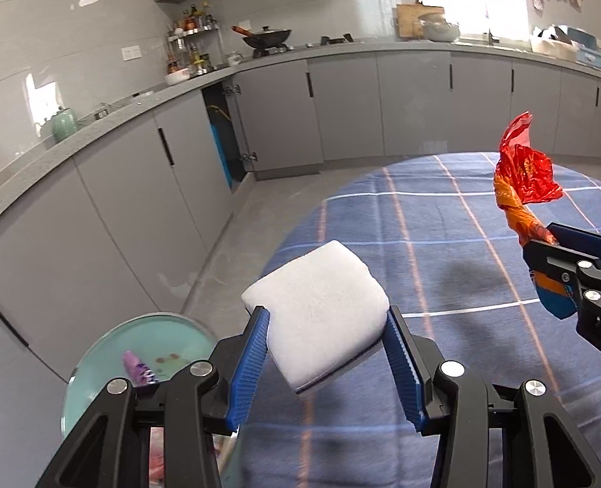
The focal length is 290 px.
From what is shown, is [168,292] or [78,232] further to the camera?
[168,292]

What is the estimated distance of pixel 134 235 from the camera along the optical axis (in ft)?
2.62

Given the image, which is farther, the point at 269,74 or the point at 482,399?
the point at 269,74

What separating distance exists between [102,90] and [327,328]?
1709mm

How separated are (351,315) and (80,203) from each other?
0.76 m

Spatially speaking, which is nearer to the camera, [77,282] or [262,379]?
[262,379]

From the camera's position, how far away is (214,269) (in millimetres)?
1288

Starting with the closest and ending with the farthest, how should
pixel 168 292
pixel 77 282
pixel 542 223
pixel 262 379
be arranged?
pixel 262 379, pixel 542 223, pixel 77 282, pixel 168 292

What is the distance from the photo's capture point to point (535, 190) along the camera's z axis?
17.2 cm

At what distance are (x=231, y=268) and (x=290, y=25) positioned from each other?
1742 millimetres

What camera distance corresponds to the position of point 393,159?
173.0 cm

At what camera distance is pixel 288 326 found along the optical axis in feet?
0.39

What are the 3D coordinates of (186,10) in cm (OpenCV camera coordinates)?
(-92.2, -177.0, 159.5)

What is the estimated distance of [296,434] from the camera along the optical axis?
0.512 feet

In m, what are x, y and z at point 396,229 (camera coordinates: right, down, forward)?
(0.104, -0.015, 0.306)

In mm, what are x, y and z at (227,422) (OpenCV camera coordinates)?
(-20, 46, 65)

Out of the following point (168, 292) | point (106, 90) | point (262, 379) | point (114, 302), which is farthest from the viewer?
point (106, 90)

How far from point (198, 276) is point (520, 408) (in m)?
1.22

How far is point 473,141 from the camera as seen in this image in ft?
5.05

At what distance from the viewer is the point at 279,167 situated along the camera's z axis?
1.86m

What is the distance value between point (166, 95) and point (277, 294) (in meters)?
1.06

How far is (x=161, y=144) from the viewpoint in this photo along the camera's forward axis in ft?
3.03

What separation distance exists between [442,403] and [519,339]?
177 millimetres
